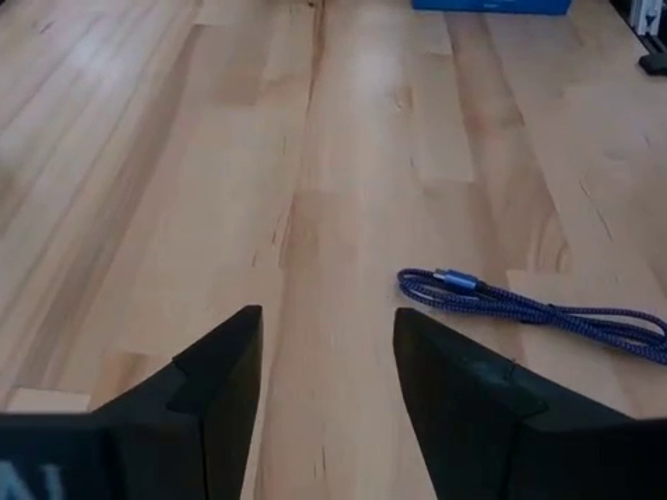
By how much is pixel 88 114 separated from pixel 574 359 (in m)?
0.419

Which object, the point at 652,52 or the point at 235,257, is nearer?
the point at 235,257

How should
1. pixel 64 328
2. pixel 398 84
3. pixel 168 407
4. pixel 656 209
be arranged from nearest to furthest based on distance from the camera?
pixel 168 407, pixel 64 328, pixel 656 209, pixel 398 84

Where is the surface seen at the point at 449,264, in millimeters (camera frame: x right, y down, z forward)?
(75, 10, 300)

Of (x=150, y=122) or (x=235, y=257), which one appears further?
(x=150, y=122)

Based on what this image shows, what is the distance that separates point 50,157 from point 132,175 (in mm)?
77

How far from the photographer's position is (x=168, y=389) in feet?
0.207

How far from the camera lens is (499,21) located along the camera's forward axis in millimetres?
527

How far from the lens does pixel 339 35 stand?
1.625 ft

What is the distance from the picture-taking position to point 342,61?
458mm

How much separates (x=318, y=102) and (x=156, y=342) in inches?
10.33

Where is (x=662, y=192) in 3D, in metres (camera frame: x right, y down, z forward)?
(0.243, -0.043, 0.354)

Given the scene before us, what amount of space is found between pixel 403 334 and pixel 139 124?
35.9 cm

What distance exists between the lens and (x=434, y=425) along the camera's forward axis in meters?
0.086

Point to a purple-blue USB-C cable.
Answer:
(542, 309)

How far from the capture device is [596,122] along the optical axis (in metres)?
0.408

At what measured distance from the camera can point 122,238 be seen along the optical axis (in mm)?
298

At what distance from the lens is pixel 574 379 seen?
255mm
